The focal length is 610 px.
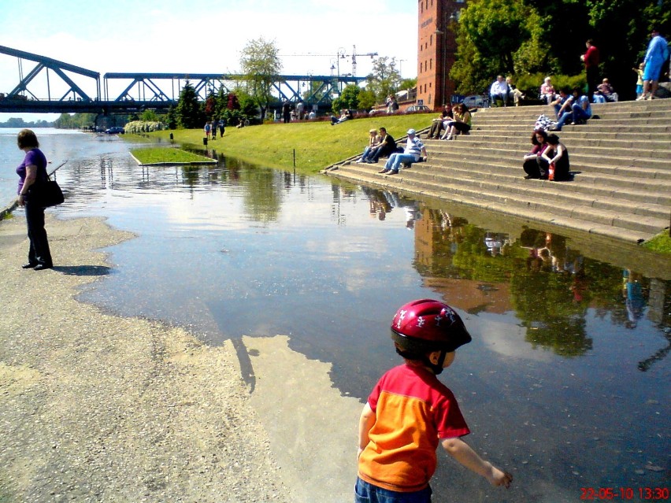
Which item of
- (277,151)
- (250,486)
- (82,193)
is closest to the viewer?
(250,486)

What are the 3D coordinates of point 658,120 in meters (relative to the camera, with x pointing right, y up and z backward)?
(7.63, 3.11, -14.52)

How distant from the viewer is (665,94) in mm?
17875

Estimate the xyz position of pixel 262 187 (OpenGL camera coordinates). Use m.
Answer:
(-2.22, 1.95, -18.72)

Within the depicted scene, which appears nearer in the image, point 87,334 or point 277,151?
point 87,334

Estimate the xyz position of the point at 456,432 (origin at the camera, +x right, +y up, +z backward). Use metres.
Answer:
(0.42, -0.64, -2.16)

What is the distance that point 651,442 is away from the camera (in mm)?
3650

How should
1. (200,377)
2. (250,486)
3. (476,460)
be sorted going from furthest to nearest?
1. (200,377)
2. (250,486)
3. (476,460)

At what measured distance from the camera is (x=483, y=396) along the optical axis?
4.28 metres

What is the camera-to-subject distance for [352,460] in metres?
3.54

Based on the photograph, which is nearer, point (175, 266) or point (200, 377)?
point (200, 377)

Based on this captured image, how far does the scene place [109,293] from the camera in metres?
6.88

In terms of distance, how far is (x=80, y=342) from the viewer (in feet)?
17.5

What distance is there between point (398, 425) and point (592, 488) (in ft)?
5.20

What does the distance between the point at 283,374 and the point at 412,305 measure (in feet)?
8.47

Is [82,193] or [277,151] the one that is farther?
[277,151]

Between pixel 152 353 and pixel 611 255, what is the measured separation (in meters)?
6.64

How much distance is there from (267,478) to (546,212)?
10.1 meters

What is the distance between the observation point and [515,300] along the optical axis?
6645 millimetres

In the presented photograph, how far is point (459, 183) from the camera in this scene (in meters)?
16.1

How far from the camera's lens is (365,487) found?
2.35 meters

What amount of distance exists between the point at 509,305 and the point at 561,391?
217 centimetres

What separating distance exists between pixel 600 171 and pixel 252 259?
27.4 feet
